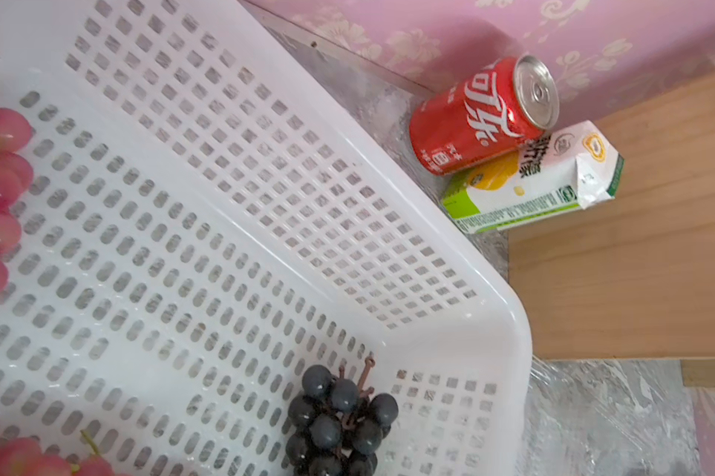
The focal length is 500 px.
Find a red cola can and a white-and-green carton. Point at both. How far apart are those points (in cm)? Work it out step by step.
Red cola can: pixel (499, 110), depth ~ 36.1 cm
White-and-green carton: pixel (558, 175), depth ~ 36.7 cm
Offset in the image plane ~ 6.2 cm
Depth offset = 36.7 - 36.1 = 0.6 cm
Distance = sqrt(offset in the image plane**2 + depth offset**2) = sqrt(6.2**2 + 0.6**2) = 6.2 cm
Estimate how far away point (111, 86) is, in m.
0.262
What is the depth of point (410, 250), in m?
0.303
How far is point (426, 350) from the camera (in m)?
0.355
